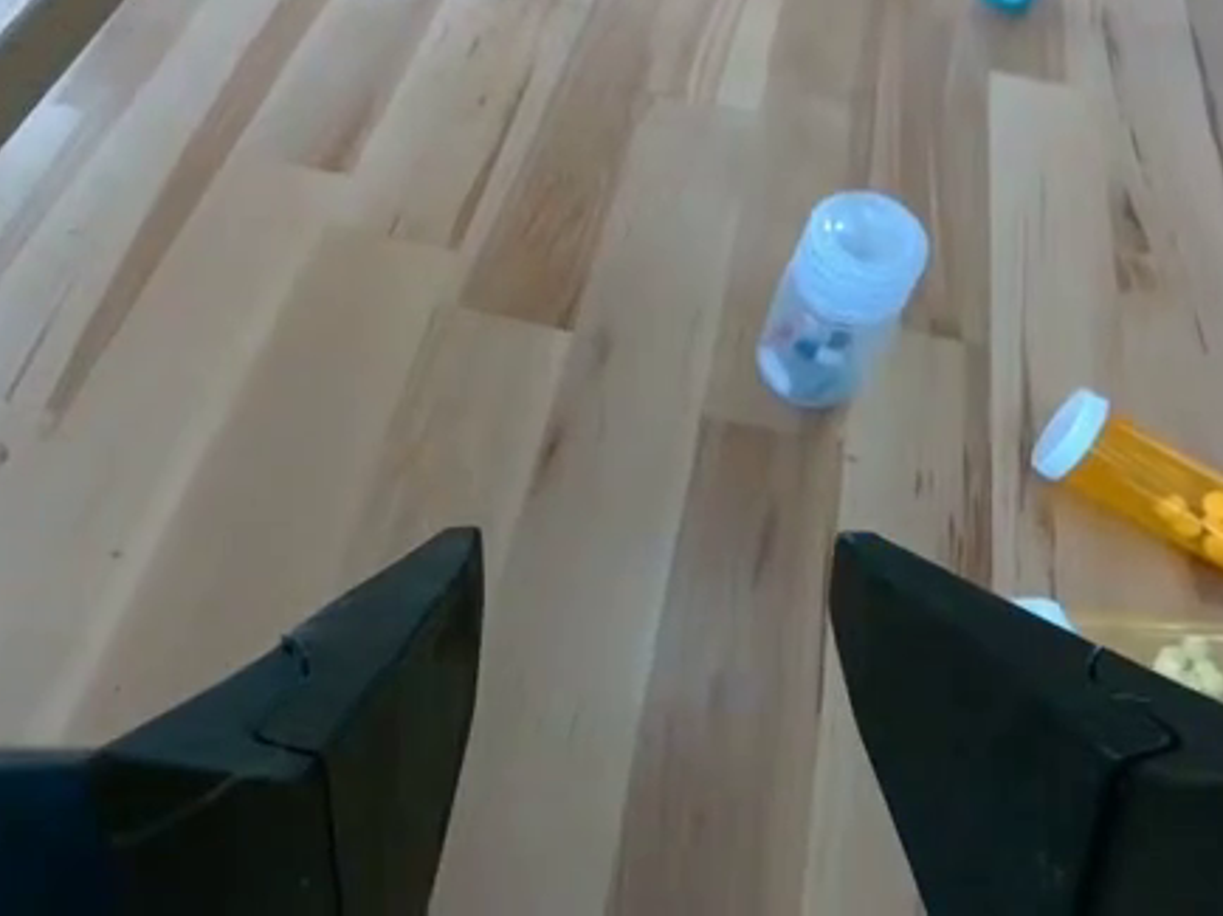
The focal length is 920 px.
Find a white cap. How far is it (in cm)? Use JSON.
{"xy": [1077, 421], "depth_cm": 25.3}
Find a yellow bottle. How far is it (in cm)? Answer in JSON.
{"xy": [1190, 505], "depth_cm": 25.3}
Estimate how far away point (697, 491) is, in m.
0.261
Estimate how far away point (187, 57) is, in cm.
34.1
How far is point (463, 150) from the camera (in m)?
0.325
